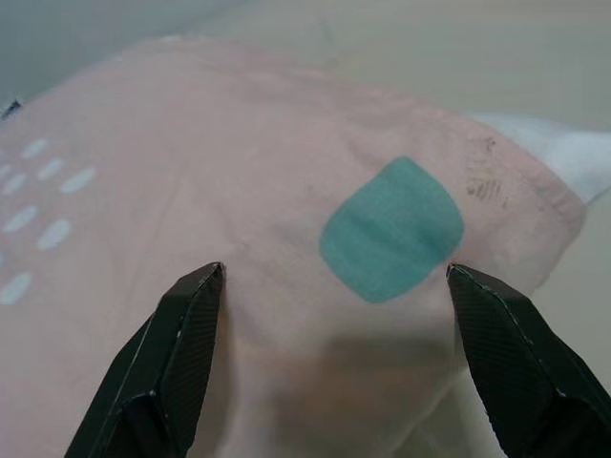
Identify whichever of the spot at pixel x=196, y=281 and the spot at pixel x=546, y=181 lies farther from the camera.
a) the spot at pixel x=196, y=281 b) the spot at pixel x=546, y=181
b
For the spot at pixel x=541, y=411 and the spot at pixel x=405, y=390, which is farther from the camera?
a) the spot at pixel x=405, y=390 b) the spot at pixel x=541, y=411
a
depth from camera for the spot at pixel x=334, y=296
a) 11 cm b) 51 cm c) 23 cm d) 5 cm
a
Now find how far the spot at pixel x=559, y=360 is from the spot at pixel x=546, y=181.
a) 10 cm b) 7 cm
b
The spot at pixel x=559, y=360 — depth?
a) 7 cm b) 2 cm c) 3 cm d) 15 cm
a
